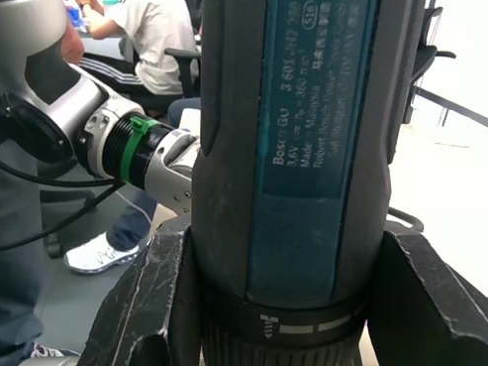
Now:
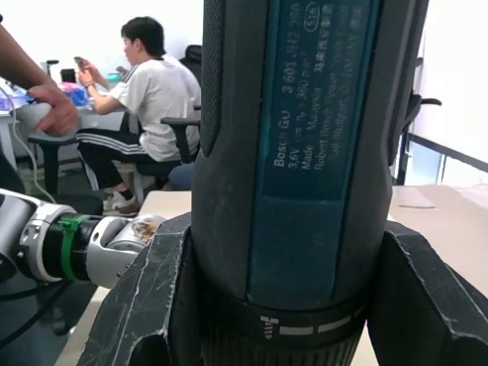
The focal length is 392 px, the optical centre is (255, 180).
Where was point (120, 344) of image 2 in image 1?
on the gripper
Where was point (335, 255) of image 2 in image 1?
on the gripper
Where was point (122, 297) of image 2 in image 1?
on the gripper
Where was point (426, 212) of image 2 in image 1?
[460, 151]
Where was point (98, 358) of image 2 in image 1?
on the gripper
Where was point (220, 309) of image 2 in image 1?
on the gripper
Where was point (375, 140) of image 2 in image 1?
on the gripper
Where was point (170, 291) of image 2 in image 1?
on the gripper
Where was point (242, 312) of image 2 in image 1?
on the gripper
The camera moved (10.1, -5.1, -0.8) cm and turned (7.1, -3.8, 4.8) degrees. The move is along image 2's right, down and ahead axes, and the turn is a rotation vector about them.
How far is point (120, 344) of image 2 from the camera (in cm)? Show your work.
Same point in image 1: it moves with the camera, so can't triangulate
Depth by eye ≈ 5.6 cm
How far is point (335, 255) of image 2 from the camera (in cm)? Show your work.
Same point in image 1: it moves with the camera, so can't triangulate
Depth by eye ≈ 6.7 cm
